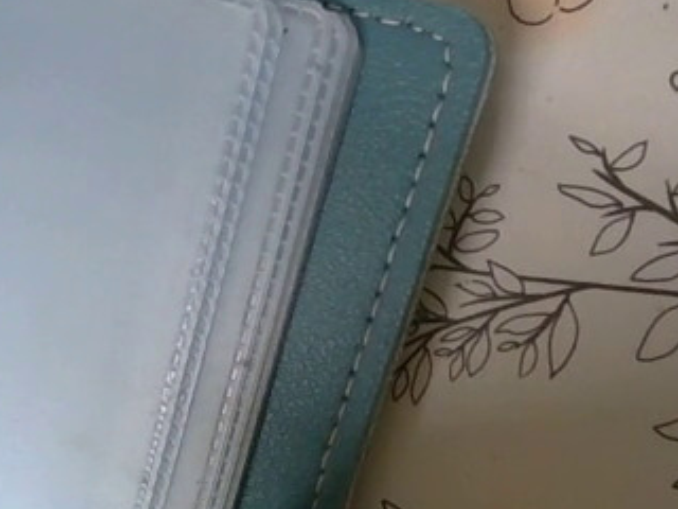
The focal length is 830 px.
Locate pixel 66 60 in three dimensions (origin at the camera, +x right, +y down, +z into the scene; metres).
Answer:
(-0.030, -0.021, 0.090)

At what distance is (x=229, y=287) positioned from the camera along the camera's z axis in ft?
0.285

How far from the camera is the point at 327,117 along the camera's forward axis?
0.274 feet

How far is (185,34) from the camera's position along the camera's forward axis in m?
0.085

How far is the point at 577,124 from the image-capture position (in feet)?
0.279

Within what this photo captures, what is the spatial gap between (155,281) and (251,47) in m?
0.027

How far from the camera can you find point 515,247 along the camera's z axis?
87 millimetres

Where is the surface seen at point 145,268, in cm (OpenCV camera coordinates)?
(-2.1, 0.1, 8.9)

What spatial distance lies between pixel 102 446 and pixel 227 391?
1.7 cm

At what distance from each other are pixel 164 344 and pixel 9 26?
0.133ft

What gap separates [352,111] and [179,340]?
0.100 feet

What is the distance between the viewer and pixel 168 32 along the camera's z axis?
0.280ft

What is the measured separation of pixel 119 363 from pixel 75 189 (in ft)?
0.066

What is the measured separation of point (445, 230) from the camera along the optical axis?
90 millimetres

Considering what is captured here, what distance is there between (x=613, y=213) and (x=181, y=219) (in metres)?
0.044

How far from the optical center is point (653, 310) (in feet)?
0.273

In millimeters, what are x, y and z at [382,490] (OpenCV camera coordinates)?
(5, 27, 93)

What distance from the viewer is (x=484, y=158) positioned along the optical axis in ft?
0.289
